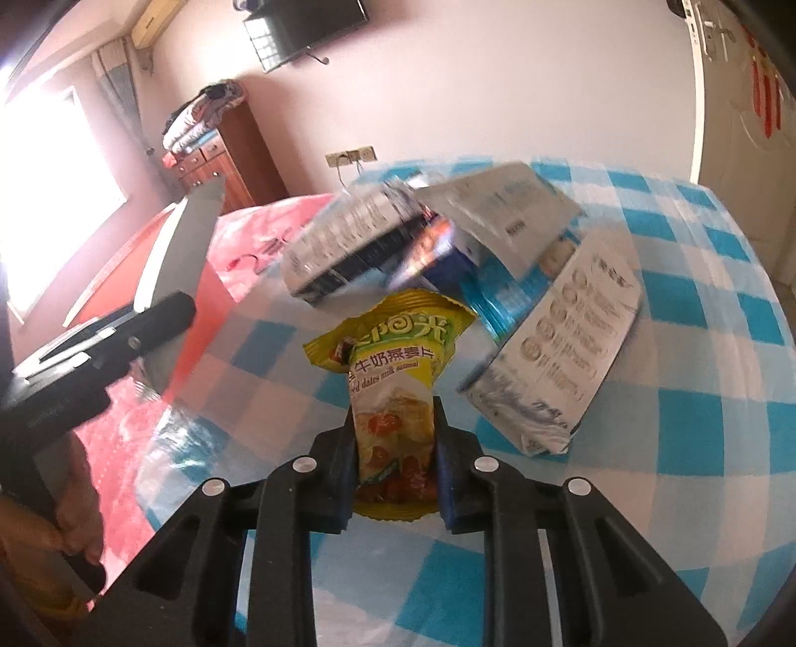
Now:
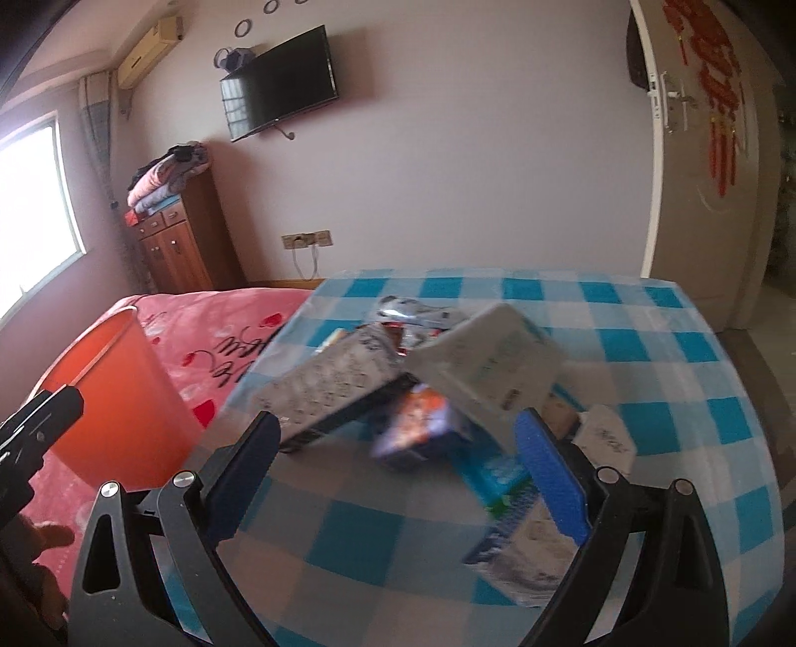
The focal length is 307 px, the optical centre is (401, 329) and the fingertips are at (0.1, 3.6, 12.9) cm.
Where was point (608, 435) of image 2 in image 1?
[607, 266]
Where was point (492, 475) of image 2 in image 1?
[501, 305]
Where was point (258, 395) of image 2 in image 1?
[288, 253]
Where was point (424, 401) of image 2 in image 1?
[434, 232]
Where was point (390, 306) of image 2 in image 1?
[418, 179]
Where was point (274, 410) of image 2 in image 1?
[300, 260]
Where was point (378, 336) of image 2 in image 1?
[397, 187]
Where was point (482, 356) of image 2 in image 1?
[489, 192]
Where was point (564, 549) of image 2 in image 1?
[565, 377]
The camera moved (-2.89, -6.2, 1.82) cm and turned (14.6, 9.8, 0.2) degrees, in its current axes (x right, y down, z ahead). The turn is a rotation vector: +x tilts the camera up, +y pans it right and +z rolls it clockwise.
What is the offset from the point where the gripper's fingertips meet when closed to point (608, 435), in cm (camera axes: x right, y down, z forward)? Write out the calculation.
In image 1: (607, 266)
Lens distortion: too large to triangulate
Depth by eye ≈ 16.0 cm
Right of the camera ≈ 13.7 cm
Down from the camera ≈ 7.0 cm
From the fingertips = (right, down, depth) - fingertips = (13.7, 7.0, 16.0) - (0.1, 3.6, 12.9) = (13.6, 3.4, 3.1) cm
Would closing now pinch that exact spot? no
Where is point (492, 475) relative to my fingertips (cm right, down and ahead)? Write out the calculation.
In image 1: (501, 305)
Lens distortion: too large to triangulate
Depth by eye ≈ 17.9 cm
Right of the camera ≈ 6.0 cm
Down from the camera ≈ 9.5 cm
From the fingertips = (right, down, depth) - fingertips = (6.0, 9.5, 17.9) - (0.1, 3.6, 12.9) = (5.9, 5.9, 5.0) cm
Would closing now pinch that exact spot? no
